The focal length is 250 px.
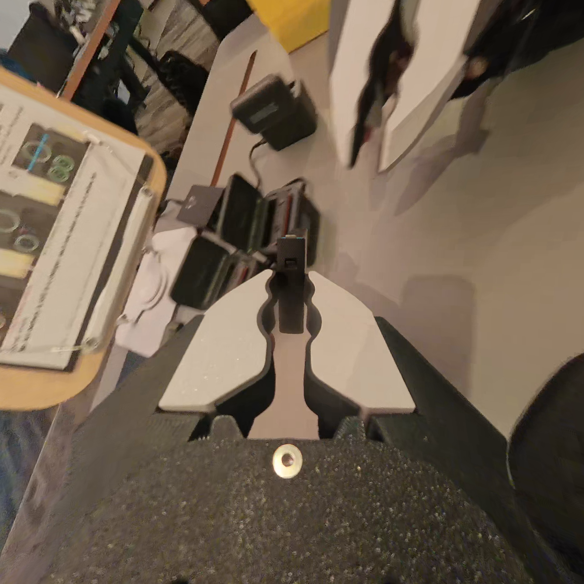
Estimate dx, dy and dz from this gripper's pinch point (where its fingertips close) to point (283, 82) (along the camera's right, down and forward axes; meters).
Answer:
(-0.008, -0.215, 0.118)

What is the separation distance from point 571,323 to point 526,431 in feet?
0.236

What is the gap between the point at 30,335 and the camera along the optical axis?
0.836 feet

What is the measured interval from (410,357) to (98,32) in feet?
7.030

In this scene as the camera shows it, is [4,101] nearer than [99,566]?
No

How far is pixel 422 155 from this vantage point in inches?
9.33

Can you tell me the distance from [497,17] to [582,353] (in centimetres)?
18.1

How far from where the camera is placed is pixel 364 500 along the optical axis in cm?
4.4

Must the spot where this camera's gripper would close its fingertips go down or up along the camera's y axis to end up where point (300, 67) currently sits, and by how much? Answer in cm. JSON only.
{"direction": "up", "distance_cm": 35.3}

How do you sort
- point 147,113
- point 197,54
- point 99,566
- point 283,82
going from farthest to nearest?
point 147,113 → point 197,54 → point 283,82 → point 99,566

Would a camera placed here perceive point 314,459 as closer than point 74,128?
Yes

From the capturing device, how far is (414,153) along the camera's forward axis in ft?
0.794

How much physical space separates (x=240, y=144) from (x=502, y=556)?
508 millimetres

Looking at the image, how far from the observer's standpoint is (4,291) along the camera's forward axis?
9.79 inches

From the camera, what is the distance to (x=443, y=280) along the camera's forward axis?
196 mm

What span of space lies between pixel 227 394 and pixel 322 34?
0.548 metres

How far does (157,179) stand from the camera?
333 mm

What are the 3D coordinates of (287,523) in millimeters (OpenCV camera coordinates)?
(-1, 39, 41)

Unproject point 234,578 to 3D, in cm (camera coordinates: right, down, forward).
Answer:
(-0.9, 4.2, 3.6)

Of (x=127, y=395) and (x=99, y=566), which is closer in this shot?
(x=99, y=566)

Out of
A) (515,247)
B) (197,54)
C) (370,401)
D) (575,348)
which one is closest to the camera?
(370,401)

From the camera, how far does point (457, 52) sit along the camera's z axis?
115 millimetres

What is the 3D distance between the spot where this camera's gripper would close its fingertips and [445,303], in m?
0.131

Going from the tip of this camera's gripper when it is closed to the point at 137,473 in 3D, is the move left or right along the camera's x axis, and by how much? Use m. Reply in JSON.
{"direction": "left", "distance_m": 0.029}

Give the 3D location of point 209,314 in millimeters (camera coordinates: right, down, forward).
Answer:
(-31, 9, 93)

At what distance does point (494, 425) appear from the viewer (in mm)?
156

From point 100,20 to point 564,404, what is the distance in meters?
2.250
